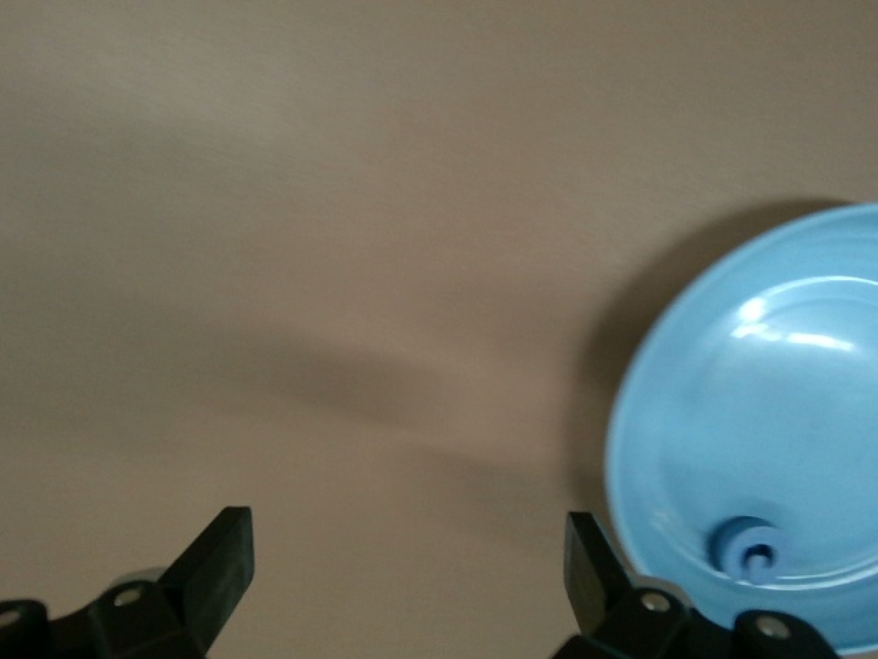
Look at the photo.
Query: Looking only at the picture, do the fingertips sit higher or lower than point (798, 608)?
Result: higher
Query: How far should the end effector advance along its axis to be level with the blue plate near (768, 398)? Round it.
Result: 7 cm
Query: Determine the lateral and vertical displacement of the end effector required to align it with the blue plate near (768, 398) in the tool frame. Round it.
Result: 16 cm to the right / 3 cm up
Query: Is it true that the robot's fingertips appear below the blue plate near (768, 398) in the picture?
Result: yes
